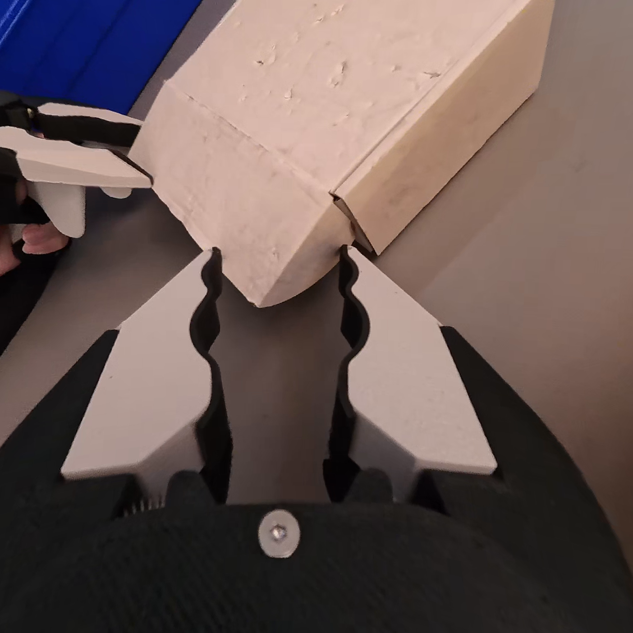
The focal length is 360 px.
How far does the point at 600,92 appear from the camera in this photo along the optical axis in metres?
0.155

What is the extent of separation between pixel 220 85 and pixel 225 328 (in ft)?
0.419

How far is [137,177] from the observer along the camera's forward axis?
0.179m

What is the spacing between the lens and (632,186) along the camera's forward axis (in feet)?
0.468

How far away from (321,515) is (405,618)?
0.047 feet

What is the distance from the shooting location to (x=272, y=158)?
0.141 meters

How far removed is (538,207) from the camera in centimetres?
15.4

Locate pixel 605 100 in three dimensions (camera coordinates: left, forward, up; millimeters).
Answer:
(-117, 153, 90)

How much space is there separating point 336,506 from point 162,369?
4.6 centimetres

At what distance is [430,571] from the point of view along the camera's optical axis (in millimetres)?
52

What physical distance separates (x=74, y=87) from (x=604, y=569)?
39.6 cm

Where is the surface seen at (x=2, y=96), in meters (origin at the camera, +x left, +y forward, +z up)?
(0.203, 0.201, 0.141)

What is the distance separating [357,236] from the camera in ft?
0.512

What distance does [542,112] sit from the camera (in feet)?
0.533

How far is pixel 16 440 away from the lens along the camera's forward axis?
0.210 feet

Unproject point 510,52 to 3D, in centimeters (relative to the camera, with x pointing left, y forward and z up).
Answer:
(-7.0, 13.1, 9.8)
